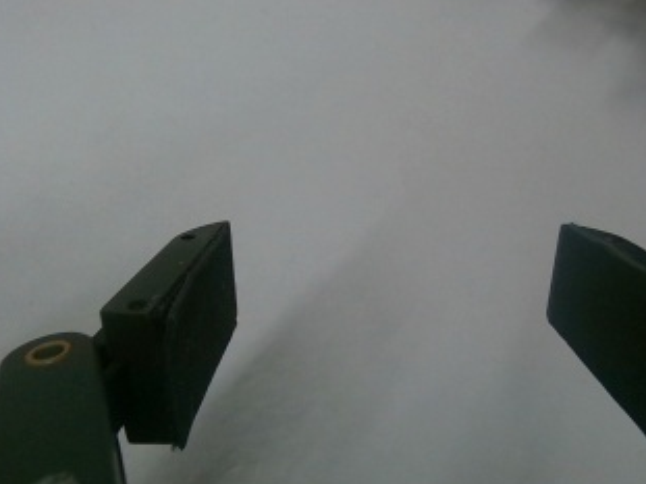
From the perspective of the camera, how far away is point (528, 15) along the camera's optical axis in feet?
0.88

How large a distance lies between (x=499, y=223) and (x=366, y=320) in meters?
0.07

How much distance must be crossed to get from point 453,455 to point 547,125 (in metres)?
0.17

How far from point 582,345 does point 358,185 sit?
0.10m

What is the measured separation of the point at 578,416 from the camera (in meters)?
0.14

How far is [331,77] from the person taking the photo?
8.07 inches

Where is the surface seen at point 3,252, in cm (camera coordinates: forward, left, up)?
(13.9, 9.5, -0.3)

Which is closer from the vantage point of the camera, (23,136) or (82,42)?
(23,136)

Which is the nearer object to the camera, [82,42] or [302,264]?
[302,264]

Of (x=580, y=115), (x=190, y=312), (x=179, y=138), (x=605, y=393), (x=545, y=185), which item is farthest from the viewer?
(x=580, y=115)

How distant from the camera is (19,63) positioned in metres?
0.18

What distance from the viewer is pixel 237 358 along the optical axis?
13.4 cm

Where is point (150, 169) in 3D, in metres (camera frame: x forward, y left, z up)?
(0.163, 0.061, 0.026)

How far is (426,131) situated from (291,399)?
5.06 inches

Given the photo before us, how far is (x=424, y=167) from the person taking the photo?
18.7 cm

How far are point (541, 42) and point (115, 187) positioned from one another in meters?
0.24

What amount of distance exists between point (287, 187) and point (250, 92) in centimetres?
5.1

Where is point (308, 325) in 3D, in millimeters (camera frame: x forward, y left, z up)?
(143, 4, -26)

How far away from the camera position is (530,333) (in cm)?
15.5

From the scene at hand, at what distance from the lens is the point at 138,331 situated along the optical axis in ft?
0.22

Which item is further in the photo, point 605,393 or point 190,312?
point 605,393

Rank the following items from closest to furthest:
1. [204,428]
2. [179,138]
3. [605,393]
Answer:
[204,428]
[605,393]
[179,138]

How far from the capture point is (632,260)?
0.08 m
